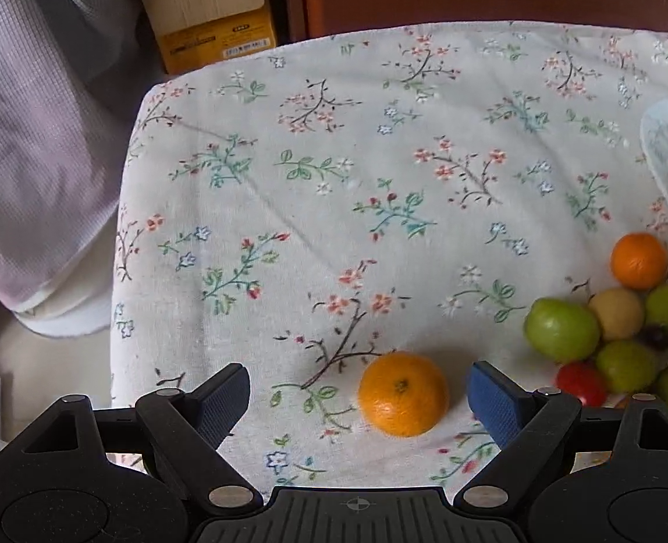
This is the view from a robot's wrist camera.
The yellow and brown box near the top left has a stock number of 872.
Q1. Is the spot at pixel (379, 286) located more distant from the camera compared to the floral tablecloth at (358, 188)? Write 1 for yes and 0 for no.
A1. 0

Q2. Say whether the spot at pixel (411, 342) sits closer to the lens than the spot at pixel (189, 217) does. Write 1 for yes and 0 for no.
A2. 1

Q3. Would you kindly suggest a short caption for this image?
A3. Gripper reaching for a citrus fruit

Q4. Measured from the camera, is the lone orange at (402, 401) farther than the spot at pixel (66, 49)? Write 1 for yes and 0 for no.
A4. 0

Q5. What is the distance between the camera and the spot at pixel (78, 215)?
A5. 0.424 meters

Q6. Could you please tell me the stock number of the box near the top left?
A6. 872

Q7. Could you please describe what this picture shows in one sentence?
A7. A black two-fingered gripper is positioned around an orange citrus fruit on a white floral cloth, with a cluster of assorted fruit or fruit-like items to the right.

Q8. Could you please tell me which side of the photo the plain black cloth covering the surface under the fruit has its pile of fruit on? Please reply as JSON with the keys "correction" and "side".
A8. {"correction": "The cloth is not plain black; it is white with a floral pattern.", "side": "right"}

